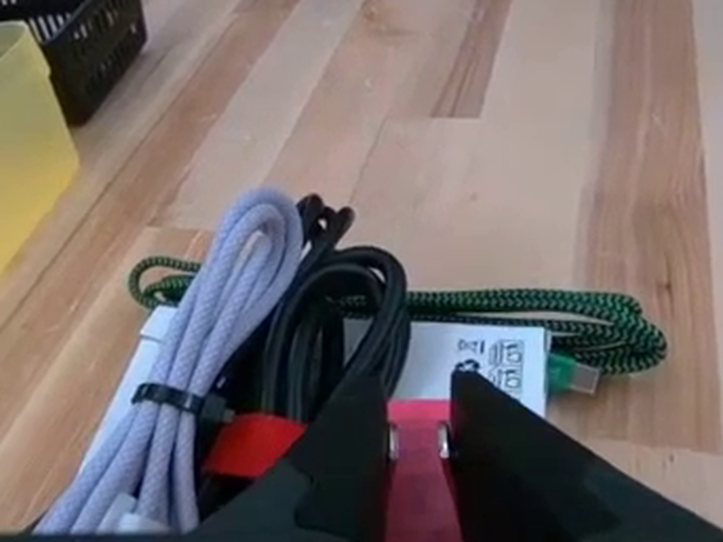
- Tell me by how much the spot at pixel <87, 192> is farther from the camera than the spot at pixel <487, 197>. (Unit: inches) Format: JSON
- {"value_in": 2.2}
- Of the spot at pixel <705, 363> and the spot at pixel <262, 368>, which has the smaller depth? Format: JSON
- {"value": "spot at pixel <262, 368>"}
- What distance is the spot at pixel <665, 298> from the camera at (inches)? Format: JSON
- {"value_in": 8.7}
- From the camera, how far is the spot at pixel <464, 22> (inches)? Format: JSON
- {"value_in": 14.8}
- How far is the spot at pixel <3, 226> from where the picture was taken (inches)? Format: JSON
- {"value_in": 11.5}
- What distance is there between the spot at pixel <87, 192> and the spot at pixel <487, 197> (inches)? Format: JSON
- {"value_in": 7.5}
